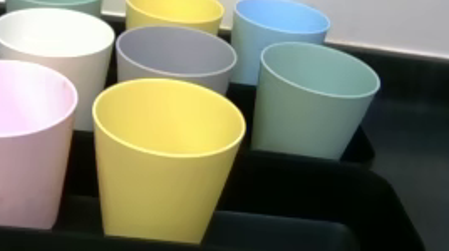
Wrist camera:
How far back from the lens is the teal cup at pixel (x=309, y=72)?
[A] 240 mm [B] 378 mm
B
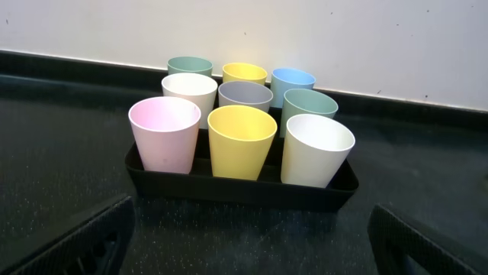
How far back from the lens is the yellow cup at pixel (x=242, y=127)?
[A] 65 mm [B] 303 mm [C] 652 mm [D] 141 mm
B
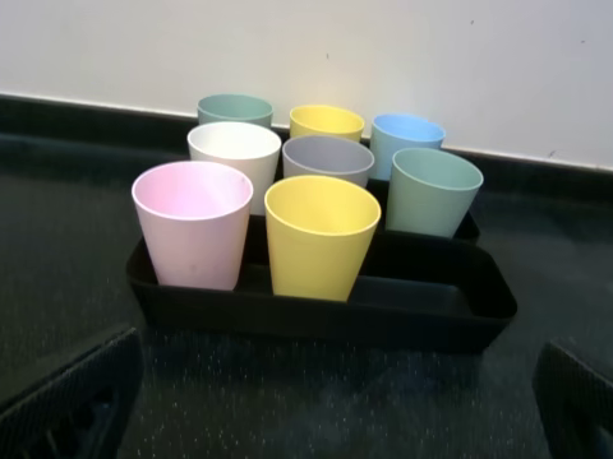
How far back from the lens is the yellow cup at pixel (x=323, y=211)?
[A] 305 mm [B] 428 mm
A
